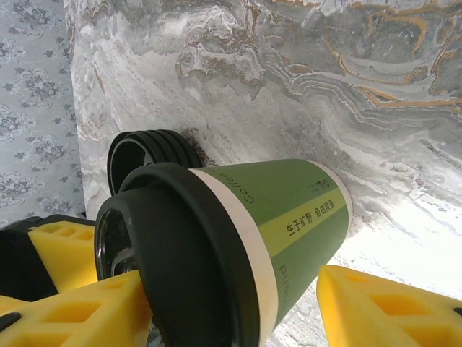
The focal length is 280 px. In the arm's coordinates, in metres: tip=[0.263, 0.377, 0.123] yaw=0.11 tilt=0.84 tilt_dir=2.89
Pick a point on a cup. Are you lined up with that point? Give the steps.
Cup: at (289, 210)
Spot straight below the gripper: (304, 242)
Gap right in the picture ≈ -0.001 m
Gap up in the picture ≈ 0.017 m
Picture right, in the arm's axes = (cos(yaw), sin(yaw)) = (cos(0.11), sin(0.11)) = (0.994, 0.110)
Picture up, in the arm's axes = (-sin(yaw), cos(yaw)) = (-0.110, 0.994)
Move = gap right × picture right + gap up × picture up = -0.001 × (0.994, 0.110) + 0.017 × (-0.110, 0.994) = (-0.003, 0.017) m
New position = tip + move = (0.263, 0.377) + (-0.003, 0.017) = (0.260, 0.394) m
Length of the move = √((-0.003)² + 0.017²) = 0.017 m
Lined up (within 0.02 m)? 0.017 < 0.02, so yes
